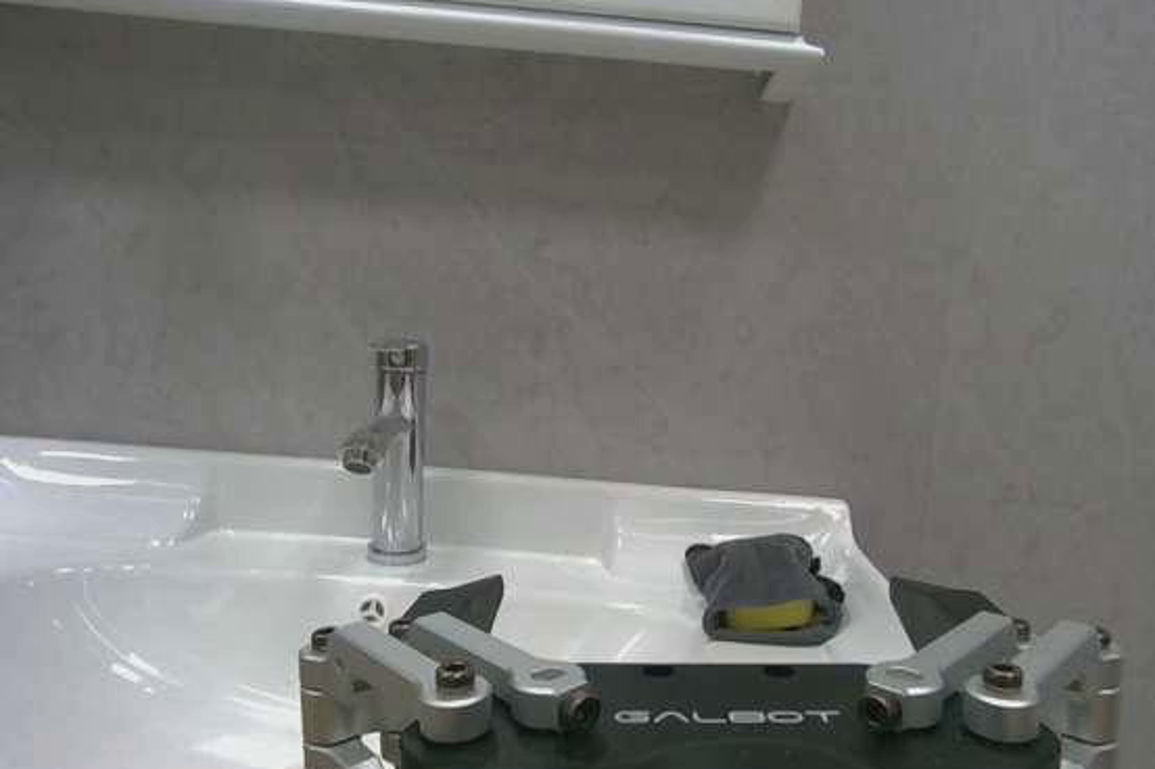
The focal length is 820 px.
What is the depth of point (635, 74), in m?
0.739
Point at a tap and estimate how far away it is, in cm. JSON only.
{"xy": [383, 450], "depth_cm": 61.1}
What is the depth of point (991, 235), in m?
0.762
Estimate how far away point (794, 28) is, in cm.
63.5
